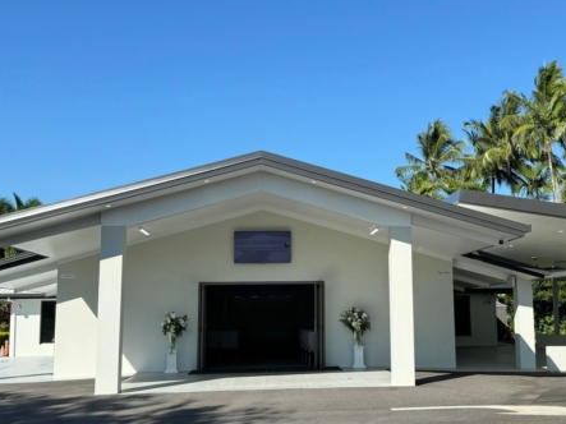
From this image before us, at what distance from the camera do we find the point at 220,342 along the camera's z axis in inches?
839

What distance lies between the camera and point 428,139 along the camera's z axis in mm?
49936

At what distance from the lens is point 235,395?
513 inches

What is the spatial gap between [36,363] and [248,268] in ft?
30.1

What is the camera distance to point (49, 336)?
1101 inches

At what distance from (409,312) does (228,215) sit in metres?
5.88

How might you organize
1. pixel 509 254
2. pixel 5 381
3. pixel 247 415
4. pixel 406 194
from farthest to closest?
pixel 509 254, pixel 5 381, pixel 406 194, pixel 247 415

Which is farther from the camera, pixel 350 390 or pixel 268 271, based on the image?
pixel 268 271

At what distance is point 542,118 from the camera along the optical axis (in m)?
37.4

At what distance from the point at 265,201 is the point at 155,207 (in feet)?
11.4

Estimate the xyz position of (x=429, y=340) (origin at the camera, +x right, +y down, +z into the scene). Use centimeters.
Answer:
(372, 325, 1779)

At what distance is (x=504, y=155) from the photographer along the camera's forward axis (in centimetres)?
4201

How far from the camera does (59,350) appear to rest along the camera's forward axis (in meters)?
17.6

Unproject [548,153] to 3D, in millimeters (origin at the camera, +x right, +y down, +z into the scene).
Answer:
(14362, -3147, 37458)

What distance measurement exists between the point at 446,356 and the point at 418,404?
6.63 m

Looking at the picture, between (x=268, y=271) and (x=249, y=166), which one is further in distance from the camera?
(x=268, y=271)

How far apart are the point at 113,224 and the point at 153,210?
781 mm

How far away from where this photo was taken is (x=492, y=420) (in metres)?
9.79

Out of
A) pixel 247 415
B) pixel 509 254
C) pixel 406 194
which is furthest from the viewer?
pixel 509 254

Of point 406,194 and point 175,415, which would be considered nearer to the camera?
point 175,415

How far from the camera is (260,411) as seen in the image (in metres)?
11.1

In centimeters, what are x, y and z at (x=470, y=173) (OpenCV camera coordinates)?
(1214, -252, 4523)

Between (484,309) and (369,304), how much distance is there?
39.6 feet
